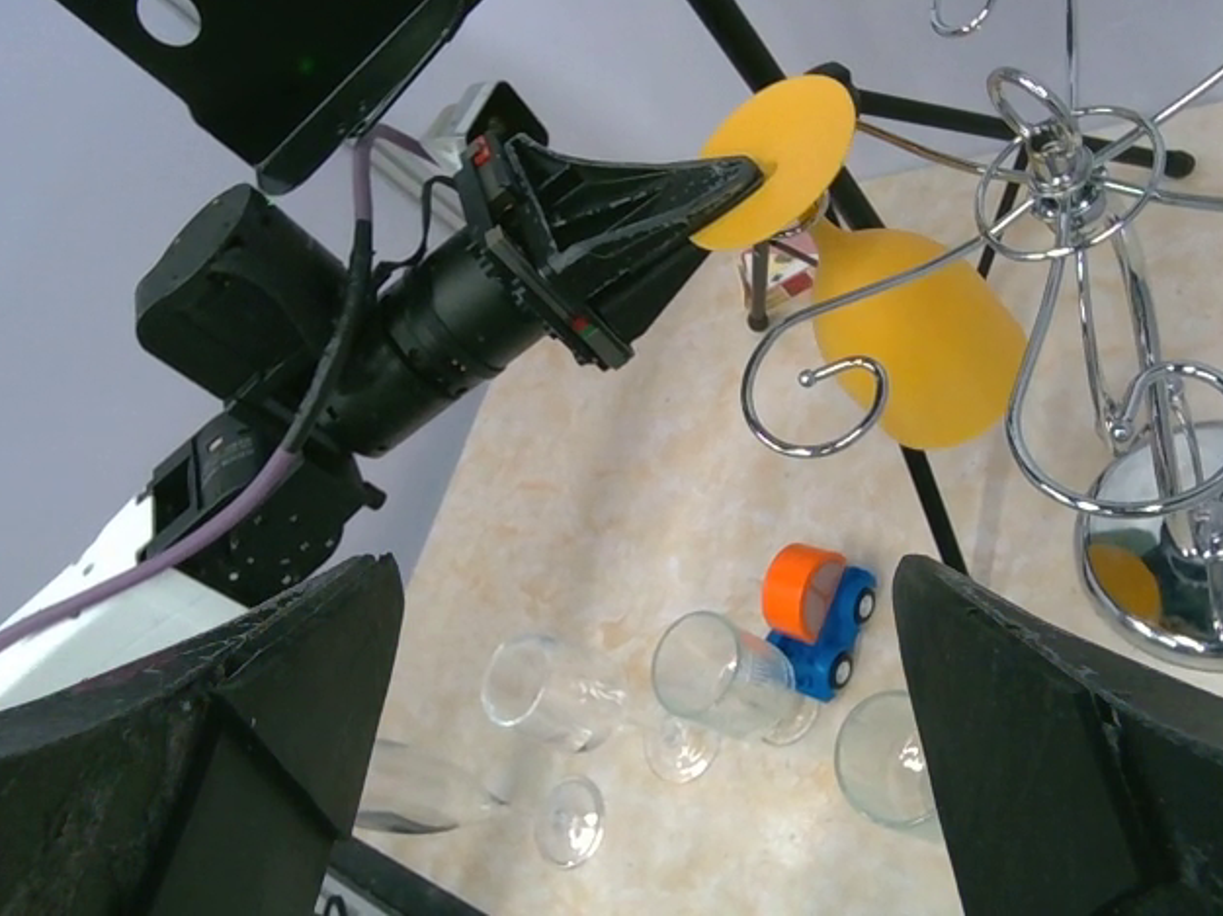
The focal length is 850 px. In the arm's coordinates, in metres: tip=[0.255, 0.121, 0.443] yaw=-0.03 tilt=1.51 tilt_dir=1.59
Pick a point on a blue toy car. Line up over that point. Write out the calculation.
Blue toy car: at (819, 592)
Where the gripper would land: (1136, 893)
Offset right in the picture ≈ -0.130 m
Offset up in the picture ≈ 0.186 m
Picture right, in the arm's axes = (cos(yaw), sin(yaw)) = (cos(-0.03), sin(-0.03)) = (1.000, -0.030)
Picture up, in the arm's axes = (-sin(yaw), cos(yaw)) = (0.030, 1.000)
Move = offset right × picture right + offset up × picture up = -0.130 × (1.000, -0.030) + 0.186 × (0.030, 1.000) = (-0.124, 0.190) m
Goal = tip + move = (0.255, 0.121) + (-0.124, 0.190) = (0.131, 0.311) m
Length of the move = √((-0.124)² + 0.190²) = 0.227 m
Lined up to begin with (within 0.02 m)? 0.227 ≥ 0.02, so no
